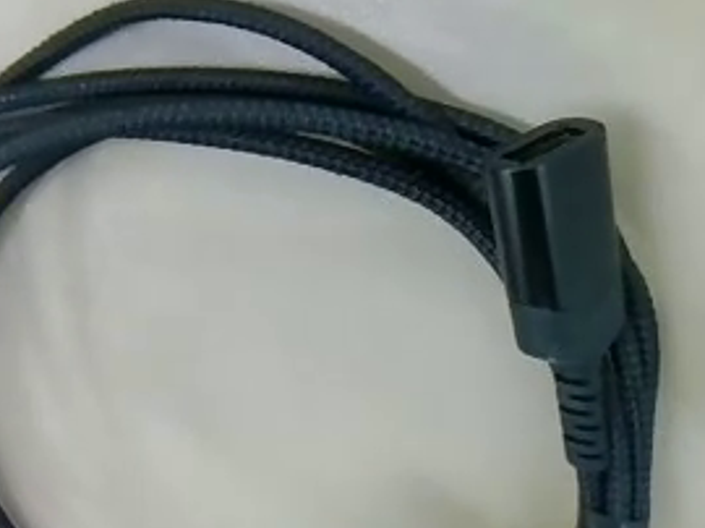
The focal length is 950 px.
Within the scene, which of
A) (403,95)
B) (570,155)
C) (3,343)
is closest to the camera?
(570,155)

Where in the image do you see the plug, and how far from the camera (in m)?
(554,233), 0.120 m

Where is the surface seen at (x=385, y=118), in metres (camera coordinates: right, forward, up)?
(0.005, 0.141, 0.022)

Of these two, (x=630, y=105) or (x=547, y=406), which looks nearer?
(x=630, y=105)

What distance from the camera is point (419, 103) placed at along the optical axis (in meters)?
0.141

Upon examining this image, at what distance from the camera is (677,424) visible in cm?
16.0

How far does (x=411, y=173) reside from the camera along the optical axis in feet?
0.482

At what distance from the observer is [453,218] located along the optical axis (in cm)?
14.9

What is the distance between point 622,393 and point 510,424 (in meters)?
0.029

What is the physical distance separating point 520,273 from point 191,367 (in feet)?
0.255

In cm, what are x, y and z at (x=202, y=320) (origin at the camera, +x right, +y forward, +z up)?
(-2.8, 17.4, -1.0)

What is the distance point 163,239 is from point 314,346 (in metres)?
0.034

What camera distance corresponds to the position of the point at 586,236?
12.1 cm

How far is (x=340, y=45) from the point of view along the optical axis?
0.469 feet

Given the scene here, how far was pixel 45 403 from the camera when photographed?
0.190 metres

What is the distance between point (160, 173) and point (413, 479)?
7.3cm

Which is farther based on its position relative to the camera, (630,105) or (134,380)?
(134,380)

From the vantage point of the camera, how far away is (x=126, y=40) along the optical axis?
0.519ft
